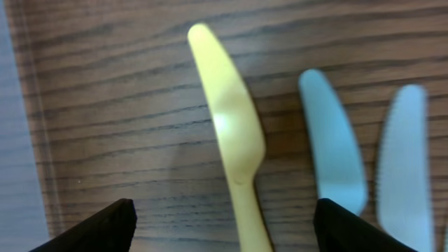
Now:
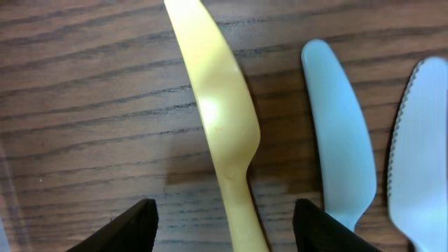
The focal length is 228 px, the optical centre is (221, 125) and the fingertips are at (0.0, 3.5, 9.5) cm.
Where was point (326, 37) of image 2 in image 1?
[320, 67]
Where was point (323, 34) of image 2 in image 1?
[317, 65]
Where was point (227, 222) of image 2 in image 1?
[235, 223]
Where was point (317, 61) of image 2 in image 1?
[312, 87]
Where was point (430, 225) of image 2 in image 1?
[411, 224]
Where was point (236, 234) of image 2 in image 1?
[244, 234]
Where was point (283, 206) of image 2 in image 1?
[286, 210]
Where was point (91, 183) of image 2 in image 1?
[120, 185]
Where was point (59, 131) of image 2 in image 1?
[97, 140]
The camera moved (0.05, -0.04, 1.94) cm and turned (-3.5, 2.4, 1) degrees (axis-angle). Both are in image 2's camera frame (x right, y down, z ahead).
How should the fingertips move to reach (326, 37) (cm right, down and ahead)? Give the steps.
In image 1: (320, 67)
Lens distortion: small
Corrected for the turn = (320, 67) rotated by (3.5, -2.4, -1) degrees = (309, 51)
Disparity in x = 309 − 326 = -17 px
Pixels from centre = 309 − 221 = 88 px
Depth = (focal length × move right − pixels from centre × move ahead) ÷ disparity = (228 × 0.05 − 88 × 1.94) ÷ (-17) = (11.4 − 170.72) ÷ (-17) = -159.32 ÷ (-17) = 9.4 cm
Right of the camera = (x − centre x) × depth ÷ focal length = (326 − 221) × 9.4 ÷ 228 = 4.3 cm
Down from the camera = (y − centre y) × depth ÷ focal length = (37 − 125) × 9.4 ÷ 228 = -3.6 cm
Offset = (right, down, depth) − fingertips = (4.3, -3.6, 9.4) − (0.0, 3.5, 9.5) = (4.3, -7.1, -0.1) cm
Between the fingers? no
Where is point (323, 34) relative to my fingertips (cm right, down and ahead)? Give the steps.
In image 1: (317, 65)
Lens distortion: small
Corrected for the turn = (317, 65) rotated by (3.5, -2.4, -1) degrees = (306, 49)
Disparity in x = 306 − 323 = -17 px
Pixels from centre = 306 − 221 = 85 px
Depth = (focal length × move right − pixels from centre × move ahead) ÷ disparity = (228 × 0.05 − 85 × 1.94) ÷ (-17) = (11.4 − 164.9) ÷ (-17) = -153.5 ÷ (-17) = 9.0 cm
Right of the camera = (x − centre x) × depth ÷ focal length = (323 − 221) × 9.0 ÷ 228 = 4.0 cm
Down from the camera = (y − centre y) × depth ÷ focal length = (34 − 125) × 9.0 ÷ 228 = -3.6 cm
Offset = (right, down, depth) − fingertips = (4.0, -3.6, 9.0) − (0.0, 3.5, 9.5) = (4.0, -7.1, -0.5) cm
Between the fingers? no
